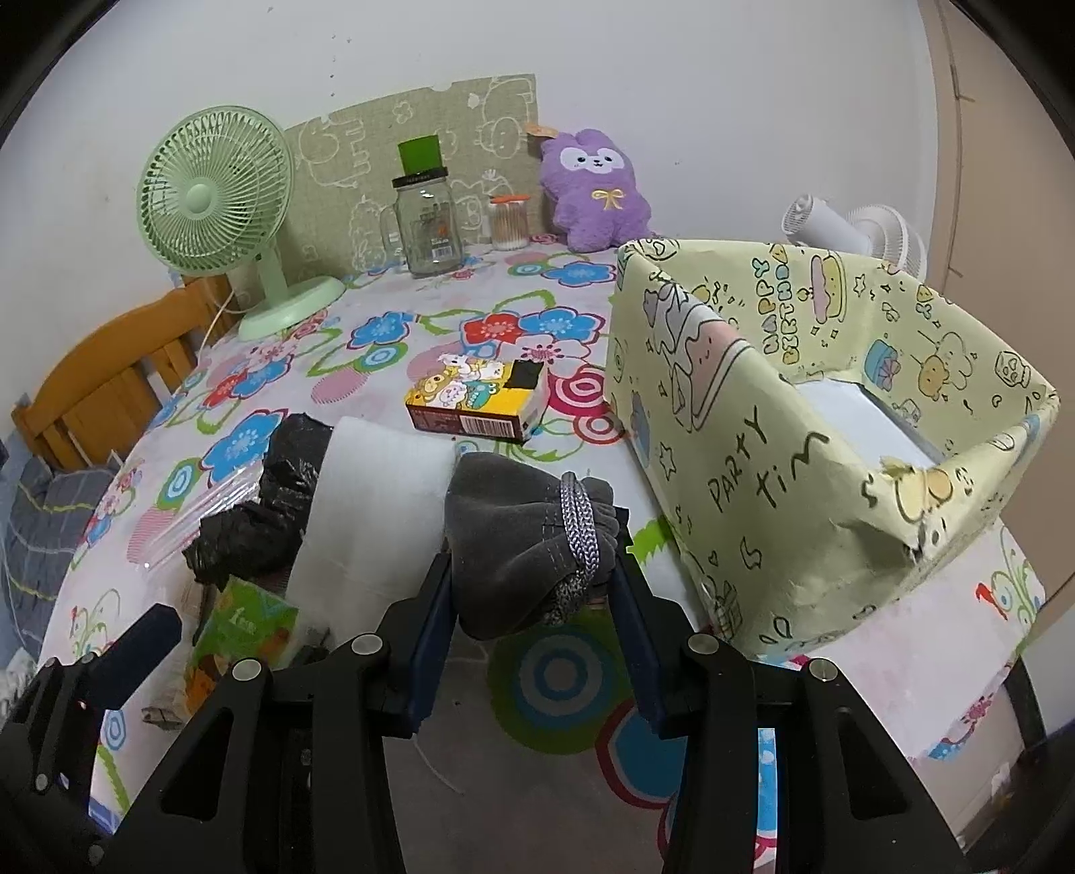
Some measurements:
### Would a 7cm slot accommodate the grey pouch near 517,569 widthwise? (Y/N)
Y.

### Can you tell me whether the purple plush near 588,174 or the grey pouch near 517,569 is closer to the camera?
The grey pouch.

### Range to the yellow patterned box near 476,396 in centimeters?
Approx. 22.1cm.

